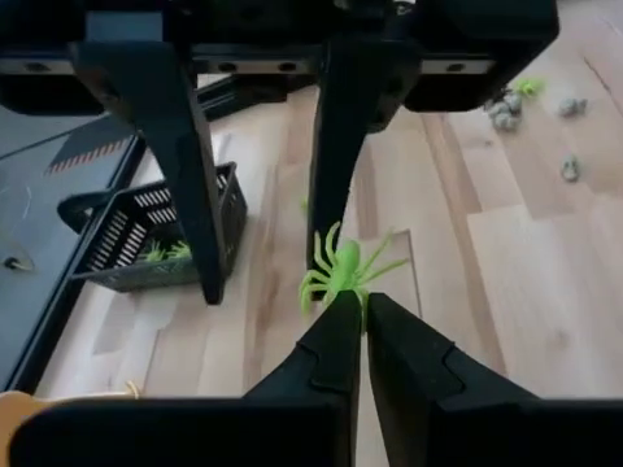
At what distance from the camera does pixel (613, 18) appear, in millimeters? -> I'd estimate 393 millimeters.
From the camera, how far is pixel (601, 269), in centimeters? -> It's 25.3 centimeters away.
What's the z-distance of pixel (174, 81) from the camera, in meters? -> Estimated at 0.117 meters.
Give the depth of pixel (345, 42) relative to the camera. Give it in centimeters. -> That's 11.5 centimeters.
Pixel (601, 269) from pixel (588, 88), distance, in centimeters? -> Straight line: 18.5 centimeters.
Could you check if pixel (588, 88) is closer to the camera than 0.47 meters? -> yes
